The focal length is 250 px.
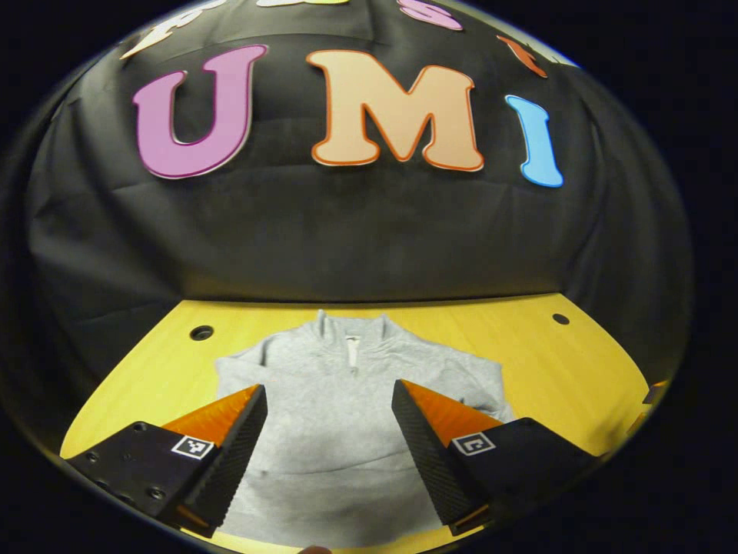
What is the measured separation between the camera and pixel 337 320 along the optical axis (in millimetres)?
449

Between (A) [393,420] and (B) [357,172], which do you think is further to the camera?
(B) [357,172]

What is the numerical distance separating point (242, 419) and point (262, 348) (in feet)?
0.95

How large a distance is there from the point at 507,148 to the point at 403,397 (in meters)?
0.57

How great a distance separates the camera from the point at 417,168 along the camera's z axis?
407mm

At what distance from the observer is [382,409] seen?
26.8 cm

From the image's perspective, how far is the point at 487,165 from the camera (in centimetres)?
42.3

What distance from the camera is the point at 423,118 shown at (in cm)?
35.3

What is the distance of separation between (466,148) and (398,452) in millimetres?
559

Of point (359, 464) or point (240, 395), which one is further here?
point (359, 464)

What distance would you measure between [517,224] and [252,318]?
0.64m

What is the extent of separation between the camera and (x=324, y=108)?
31.2 cm

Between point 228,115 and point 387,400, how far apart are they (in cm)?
54.1

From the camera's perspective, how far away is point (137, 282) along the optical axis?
388 millimetres

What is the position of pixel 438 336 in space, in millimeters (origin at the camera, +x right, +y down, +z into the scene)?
(136, 127, 445)

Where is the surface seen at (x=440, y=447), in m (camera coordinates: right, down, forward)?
(0.032, 0.075, 0.072)

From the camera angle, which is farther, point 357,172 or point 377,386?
point 357,172

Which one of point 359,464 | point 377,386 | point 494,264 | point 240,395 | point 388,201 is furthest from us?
point 494,264

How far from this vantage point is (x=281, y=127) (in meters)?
0.31

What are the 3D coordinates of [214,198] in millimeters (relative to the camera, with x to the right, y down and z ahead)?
(-271, -164, 357)

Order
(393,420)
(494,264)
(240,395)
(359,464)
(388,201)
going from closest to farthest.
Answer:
(240,395) → (359,464) → (393,420) → (388,201) → (494,264)

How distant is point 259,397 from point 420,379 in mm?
255

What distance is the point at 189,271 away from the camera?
0.43 meters
